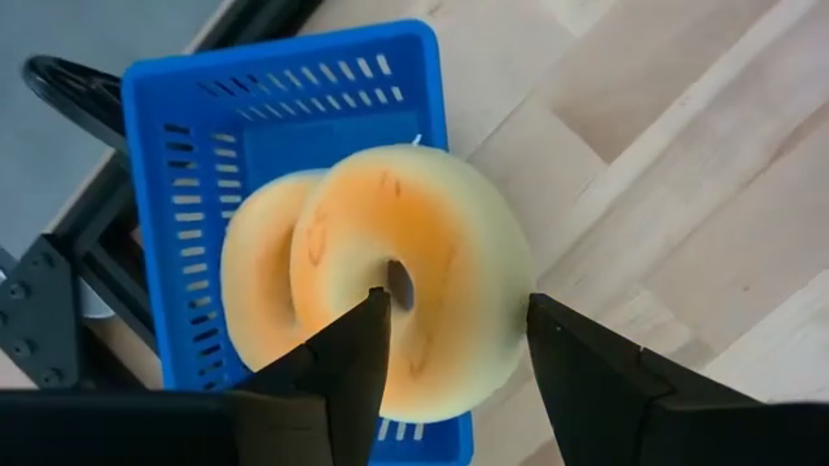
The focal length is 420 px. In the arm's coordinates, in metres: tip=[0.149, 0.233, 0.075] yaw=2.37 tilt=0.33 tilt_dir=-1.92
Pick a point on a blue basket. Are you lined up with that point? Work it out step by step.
Blue basket: pixel (246, 114)
Going straight down, the gripper lands at: (457, 308)
Error right in the picture ≈ -0.096 m
Error up in the picture ≈ 0.071 m
Picture right, in the arm's axes = (cos(yaw), sin(yaw)) = (cos(2.37), sin(2.37)) = (-0.717, 0.697)
Picture up, in the arm's axes = (-sin(yaw), cos(yaw)) = (-0.697, -0.717)
Move = error right * picture right + error up * picture up = -0.096 * (-0.717, 0.697) + 0.071 * (-0.697, -0.717) = (0.019, -0.118) m
Goal = tip + move = (0.149, 0.233) + (0.019, -0.118) = (0.168, 0.115) m
Length of the move = sqrt(0.019^2 + (-0.118)^2) = 0.120 m
Lined up (within 0.02 m)? 0.120 >= 0.02, so no
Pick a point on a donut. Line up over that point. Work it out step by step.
Donut: pixel (404, 209)
Going straight down, the gripper lands at: (457, 308)
Error right in the picture ≈ -0.015 m
Error up in the picture ≈ 0.027 m
Picture right, in the arm's axes = (cos(yaw), sin(yaw)) = (cos(2.37), sin(2.37)) = (-0.717, 0.697)
Picture up, in the arm's axes = (-sin(yaw), cos(yaw)) = (-0.697, -0.717)
Move = error right * picture right + error up * picture up = -0.015 * (-0.717, 0.697) + 0.027 * (-0.697, -0.717) = (-0.008, -0.030) m
Goal = tip + move = (0.149, 0.233) + (-0.008, -0.030) = (0.141, 0.203) m
Length of the move = sqrt((-0.008)^2 + (-0.030)^2) = 0.031 m
Lined up to begin with (within 0.02 m)? 0.031 >= 0.02, so no
